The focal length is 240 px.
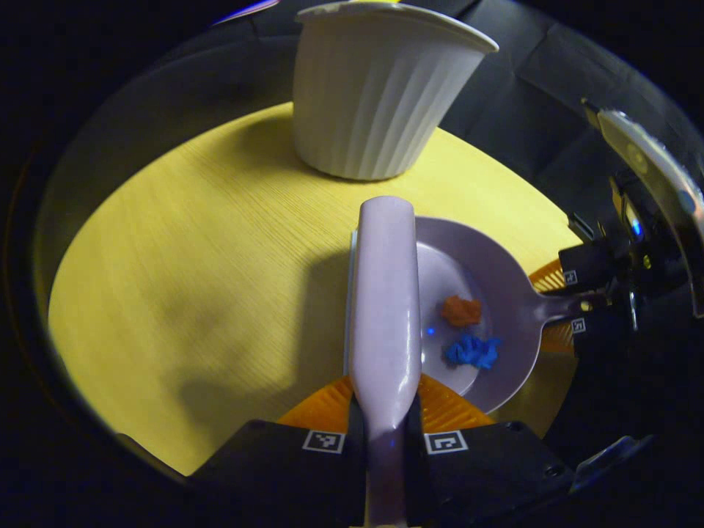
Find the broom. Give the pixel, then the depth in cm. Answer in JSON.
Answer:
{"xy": [385, 293], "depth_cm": 11.6}

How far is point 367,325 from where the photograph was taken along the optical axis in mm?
110

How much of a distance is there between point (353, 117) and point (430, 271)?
172mm

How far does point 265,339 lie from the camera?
169 mm

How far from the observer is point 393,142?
0.640 ft

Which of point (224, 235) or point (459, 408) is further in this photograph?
point (224, 235)

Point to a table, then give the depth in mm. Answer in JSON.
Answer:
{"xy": [207, 242], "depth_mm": 199}

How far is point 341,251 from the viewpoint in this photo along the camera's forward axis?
8.38 inches

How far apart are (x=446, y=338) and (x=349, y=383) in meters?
0.11

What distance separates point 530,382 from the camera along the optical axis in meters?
0.16

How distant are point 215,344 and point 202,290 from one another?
0.05 m

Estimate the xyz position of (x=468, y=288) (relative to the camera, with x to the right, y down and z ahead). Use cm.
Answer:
(10.9, 2.6, 20.1)

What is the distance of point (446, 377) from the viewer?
166mm

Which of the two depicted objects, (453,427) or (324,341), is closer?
(453,427)

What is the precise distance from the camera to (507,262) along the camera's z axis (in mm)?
173

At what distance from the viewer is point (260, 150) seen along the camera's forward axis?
269 mm

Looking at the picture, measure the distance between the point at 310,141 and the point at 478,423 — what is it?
0.28 meters

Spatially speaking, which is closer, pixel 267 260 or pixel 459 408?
pixel 459 408

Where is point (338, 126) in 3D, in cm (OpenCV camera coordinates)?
(-1.7, -14.0, 17.8)
